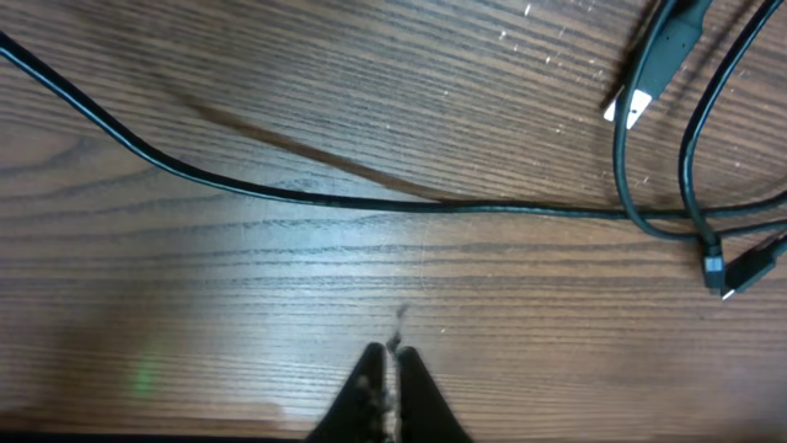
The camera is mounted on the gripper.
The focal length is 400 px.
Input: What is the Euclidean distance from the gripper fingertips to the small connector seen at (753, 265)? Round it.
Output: around 22 centimetres
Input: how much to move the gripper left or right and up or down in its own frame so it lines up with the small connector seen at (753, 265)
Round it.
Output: 19 centimetres right / 4 centimetres down
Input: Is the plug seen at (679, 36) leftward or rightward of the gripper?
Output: right
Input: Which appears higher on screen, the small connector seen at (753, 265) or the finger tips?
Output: the small connector seen at (753, 265)
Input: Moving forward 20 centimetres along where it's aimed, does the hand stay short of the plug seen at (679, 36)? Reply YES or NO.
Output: NO
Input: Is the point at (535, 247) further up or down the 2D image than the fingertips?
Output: up
